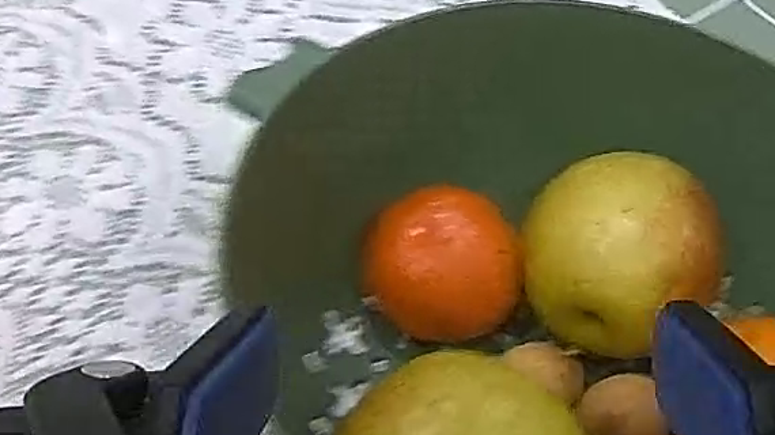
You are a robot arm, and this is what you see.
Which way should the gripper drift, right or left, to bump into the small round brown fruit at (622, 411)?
Right
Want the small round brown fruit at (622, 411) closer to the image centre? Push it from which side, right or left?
Right
